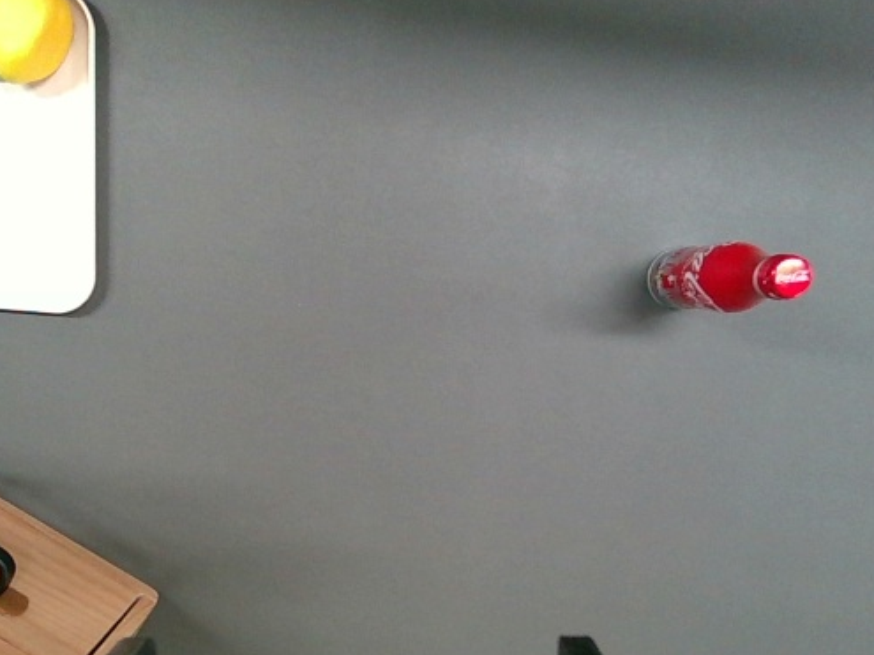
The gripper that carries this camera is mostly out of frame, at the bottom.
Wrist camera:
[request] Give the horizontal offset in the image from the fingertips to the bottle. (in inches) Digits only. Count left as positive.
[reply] -9.3
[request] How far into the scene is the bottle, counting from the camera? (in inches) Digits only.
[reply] 18.4
